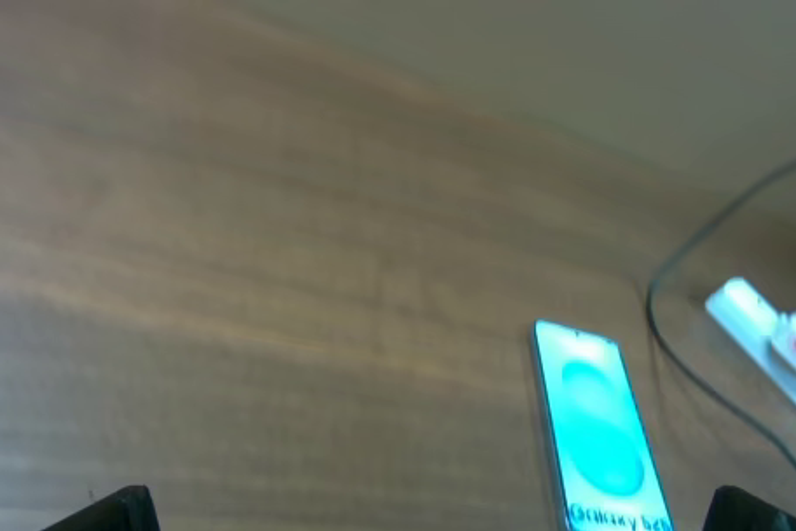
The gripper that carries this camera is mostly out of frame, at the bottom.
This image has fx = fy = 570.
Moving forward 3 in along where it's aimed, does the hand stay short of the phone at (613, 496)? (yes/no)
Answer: yes
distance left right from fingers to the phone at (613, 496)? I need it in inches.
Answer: right 3.8 in
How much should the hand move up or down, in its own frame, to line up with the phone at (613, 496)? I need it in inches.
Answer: down 6.0 in
